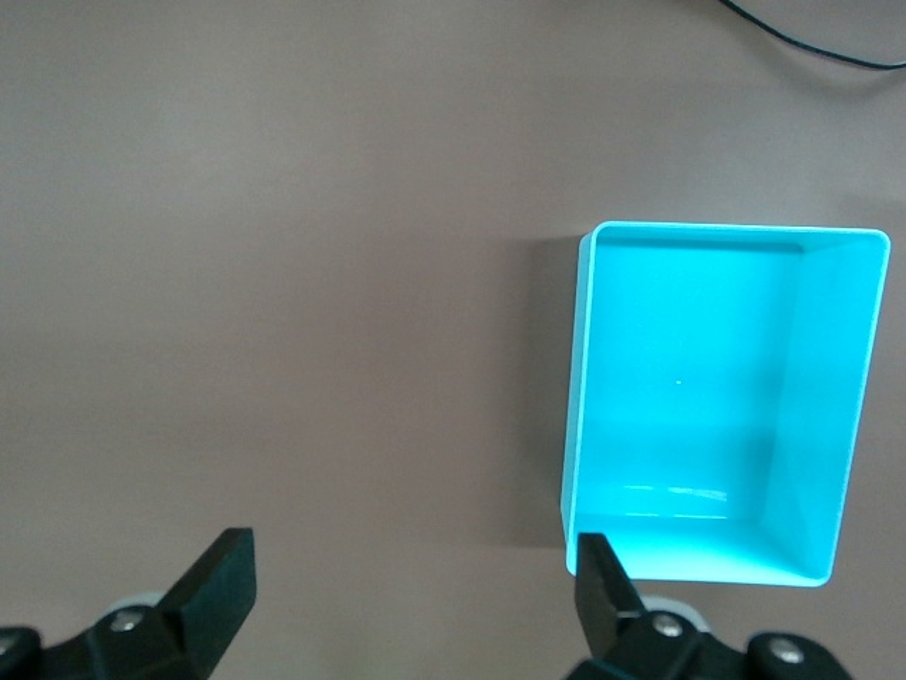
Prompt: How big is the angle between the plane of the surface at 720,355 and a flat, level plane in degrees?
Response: 0

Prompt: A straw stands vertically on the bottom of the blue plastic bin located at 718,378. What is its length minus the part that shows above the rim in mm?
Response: 96

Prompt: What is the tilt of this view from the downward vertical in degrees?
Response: 11

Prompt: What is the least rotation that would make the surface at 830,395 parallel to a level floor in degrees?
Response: 89

